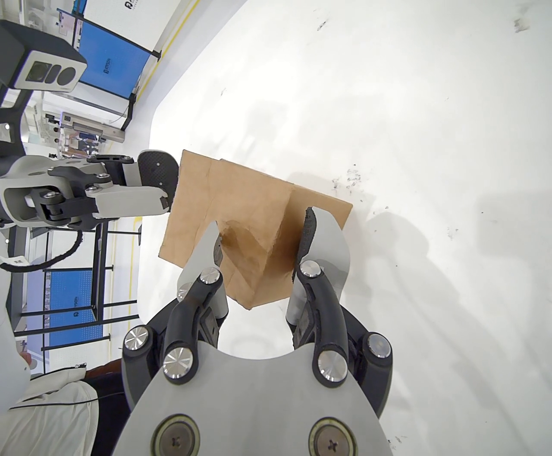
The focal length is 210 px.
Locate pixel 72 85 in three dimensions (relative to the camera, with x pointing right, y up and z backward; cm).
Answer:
(-17.3, 11.9, -16.6)

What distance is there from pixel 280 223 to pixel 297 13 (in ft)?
0.87

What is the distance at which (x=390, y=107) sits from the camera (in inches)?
6.05

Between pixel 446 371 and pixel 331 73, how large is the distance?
250mm

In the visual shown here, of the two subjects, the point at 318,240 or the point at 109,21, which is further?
the point at 109,21

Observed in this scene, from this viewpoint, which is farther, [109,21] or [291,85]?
[109,21]

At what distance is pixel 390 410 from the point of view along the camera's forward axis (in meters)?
0.14

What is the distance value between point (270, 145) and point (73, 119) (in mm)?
4614

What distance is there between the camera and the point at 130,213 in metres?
0.16

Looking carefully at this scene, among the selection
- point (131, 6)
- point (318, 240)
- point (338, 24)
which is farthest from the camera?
point (131, 6)

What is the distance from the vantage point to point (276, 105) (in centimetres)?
23.9

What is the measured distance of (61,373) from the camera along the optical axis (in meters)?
0.74

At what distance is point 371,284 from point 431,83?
0.15 m

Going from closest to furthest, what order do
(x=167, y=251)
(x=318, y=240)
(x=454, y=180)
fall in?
(x=318, y=240) < (x=454, y=180) < (x=167, y=251)

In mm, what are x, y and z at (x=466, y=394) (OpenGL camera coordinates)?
(120, -105, -111)

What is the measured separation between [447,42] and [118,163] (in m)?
0.28

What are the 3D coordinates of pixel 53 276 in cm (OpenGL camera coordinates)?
(-345.0, -87.9, -309.3)

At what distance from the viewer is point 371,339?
68mm

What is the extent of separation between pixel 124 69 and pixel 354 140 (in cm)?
410.8

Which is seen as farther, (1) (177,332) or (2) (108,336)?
(2) (108,336)

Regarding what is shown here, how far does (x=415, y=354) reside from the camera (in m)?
0.13

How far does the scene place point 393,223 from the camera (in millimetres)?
150

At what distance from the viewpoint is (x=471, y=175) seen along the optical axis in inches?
4.70
